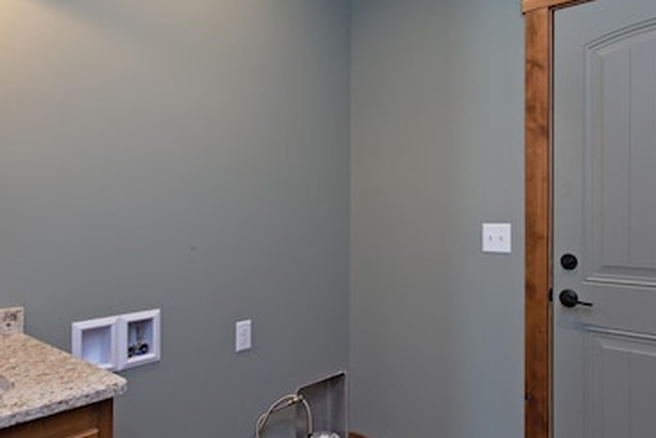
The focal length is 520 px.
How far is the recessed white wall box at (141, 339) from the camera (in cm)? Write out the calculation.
Edge pixels: (138, 311), (138, 366)
Actual size ≈ 18.9 cm
Size in the image = 366 - 311 = 55 px
Distance from the camera = focal length * actual size / size in the image = 520 * 18.9 / 55 = 178.7 cm
